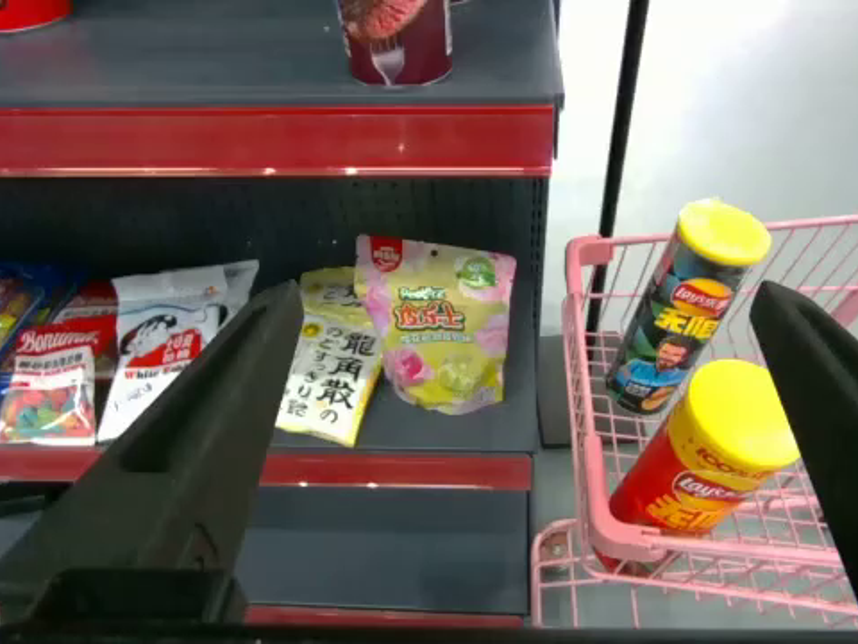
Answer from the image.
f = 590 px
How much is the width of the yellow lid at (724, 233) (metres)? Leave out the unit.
0.068
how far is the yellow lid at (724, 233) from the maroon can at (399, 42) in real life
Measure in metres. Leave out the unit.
0.274
